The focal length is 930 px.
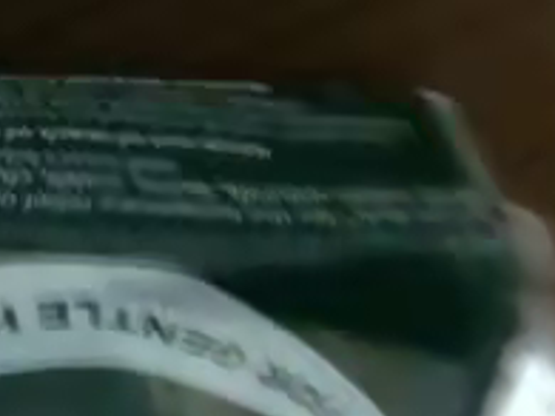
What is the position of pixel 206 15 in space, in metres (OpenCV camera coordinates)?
(-0.006, -0.017, 0.079)

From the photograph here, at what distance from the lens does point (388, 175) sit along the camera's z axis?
7.1 cm

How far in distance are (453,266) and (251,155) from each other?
0.055 feet

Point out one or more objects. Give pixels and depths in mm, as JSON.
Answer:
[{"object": "dark green packet", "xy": [69, 286], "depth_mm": 60}]

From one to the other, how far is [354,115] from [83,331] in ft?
0.102

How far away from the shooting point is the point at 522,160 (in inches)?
3.60

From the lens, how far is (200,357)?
0.063m

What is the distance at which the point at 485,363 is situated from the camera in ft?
0.224

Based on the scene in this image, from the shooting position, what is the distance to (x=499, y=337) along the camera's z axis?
6.8 centimetres

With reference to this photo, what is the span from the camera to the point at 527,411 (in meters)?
0.108

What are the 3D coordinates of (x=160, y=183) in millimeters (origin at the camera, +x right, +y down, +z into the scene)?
(-8, -2, 65)

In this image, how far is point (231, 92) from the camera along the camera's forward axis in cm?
8.1

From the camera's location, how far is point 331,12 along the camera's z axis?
0.265 feet
